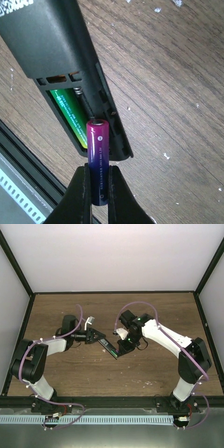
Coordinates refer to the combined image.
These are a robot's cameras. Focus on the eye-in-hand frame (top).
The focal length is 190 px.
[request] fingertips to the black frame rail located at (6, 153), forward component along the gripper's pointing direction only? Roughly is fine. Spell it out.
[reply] eighteen centimetres
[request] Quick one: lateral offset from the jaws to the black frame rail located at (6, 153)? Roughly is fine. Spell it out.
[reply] seventeen centimetres left
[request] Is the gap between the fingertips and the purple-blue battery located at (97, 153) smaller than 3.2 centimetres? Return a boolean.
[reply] true
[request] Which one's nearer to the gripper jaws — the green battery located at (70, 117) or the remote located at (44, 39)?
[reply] the green battery
